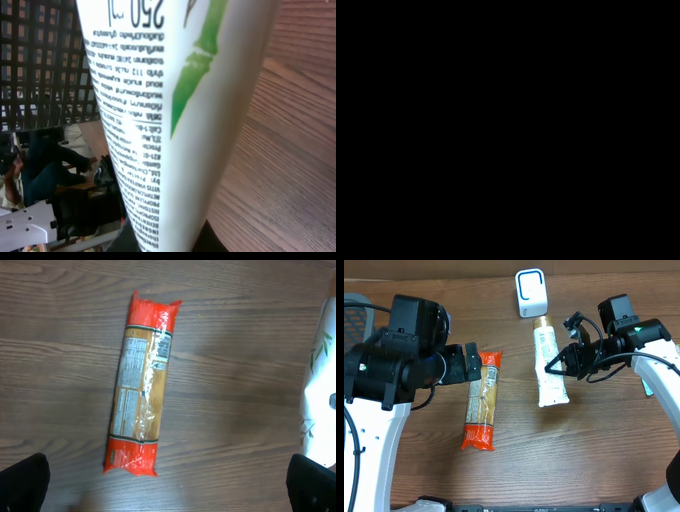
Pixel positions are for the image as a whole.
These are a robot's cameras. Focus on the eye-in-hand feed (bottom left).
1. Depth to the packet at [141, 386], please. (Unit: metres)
0.360 metres
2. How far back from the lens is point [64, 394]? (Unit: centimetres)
37.5 centimetres
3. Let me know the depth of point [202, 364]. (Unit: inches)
16.6 inches
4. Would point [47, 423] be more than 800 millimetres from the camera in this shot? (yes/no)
No
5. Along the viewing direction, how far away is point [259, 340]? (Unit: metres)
0.444 metres
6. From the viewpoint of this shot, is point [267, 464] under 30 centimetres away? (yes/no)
No
